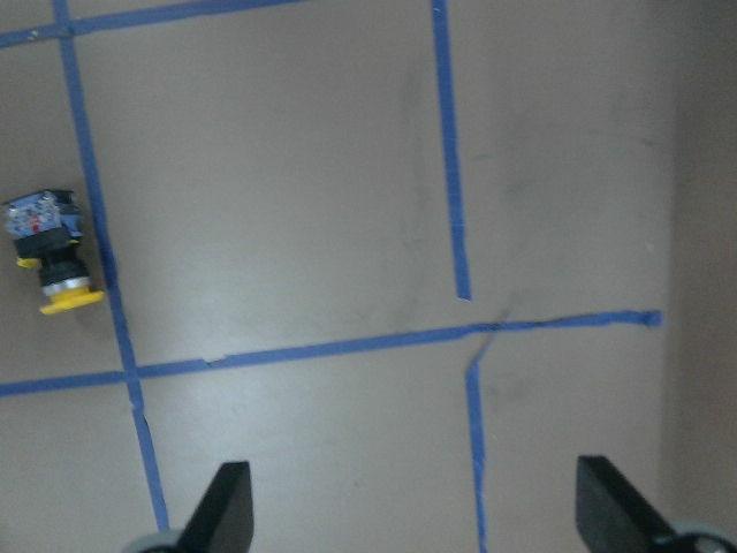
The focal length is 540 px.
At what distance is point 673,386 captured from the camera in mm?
381

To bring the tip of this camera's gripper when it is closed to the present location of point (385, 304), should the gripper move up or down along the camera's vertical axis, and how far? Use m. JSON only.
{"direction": "up", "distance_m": 0.039}

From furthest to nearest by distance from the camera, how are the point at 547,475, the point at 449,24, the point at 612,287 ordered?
the point at 547,475 > the point at 612,287 > the point at 449,24

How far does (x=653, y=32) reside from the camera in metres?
0.341

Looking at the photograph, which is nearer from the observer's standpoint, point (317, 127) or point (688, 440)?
point (317, 127)

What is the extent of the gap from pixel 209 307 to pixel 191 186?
0.084m

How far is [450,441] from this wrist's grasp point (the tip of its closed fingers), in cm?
24.3

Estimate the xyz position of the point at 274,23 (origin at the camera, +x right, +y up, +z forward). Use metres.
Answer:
(-0.062, 0.165, 0.345)

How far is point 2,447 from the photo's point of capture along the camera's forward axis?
0.397 m

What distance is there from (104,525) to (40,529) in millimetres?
50

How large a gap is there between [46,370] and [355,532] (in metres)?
0.257

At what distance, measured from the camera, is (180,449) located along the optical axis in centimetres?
39.5

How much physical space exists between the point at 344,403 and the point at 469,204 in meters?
0.166

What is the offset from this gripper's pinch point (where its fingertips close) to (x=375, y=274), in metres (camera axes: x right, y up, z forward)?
(-0.008, 0.060, 0.210)

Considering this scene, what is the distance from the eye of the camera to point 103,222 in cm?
36.8

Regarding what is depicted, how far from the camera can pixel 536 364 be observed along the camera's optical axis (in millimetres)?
380

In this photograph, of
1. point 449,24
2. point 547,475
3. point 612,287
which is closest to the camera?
point 449,24

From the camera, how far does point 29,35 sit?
13.70 inches

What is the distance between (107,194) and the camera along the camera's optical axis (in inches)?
14.36

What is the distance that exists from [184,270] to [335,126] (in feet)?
0.472

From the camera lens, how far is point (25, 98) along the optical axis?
1.164 ft

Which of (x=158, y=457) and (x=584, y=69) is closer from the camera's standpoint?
(x=584, y=69)

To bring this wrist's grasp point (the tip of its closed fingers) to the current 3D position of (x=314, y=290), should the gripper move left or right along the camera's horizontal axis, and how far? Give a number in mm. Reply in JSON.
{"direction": "left", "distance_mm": 51}

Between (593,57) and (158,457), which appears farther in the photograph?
(158,457)

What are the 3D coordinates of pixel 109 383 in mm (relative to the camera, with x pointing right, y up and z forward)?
(-188, -76, 387)

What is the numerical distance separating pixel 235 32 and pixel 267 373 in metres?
0.231

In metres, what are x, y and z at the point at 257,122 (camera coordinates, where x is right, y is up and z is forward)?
(-0.075, 0.104, 0.355)
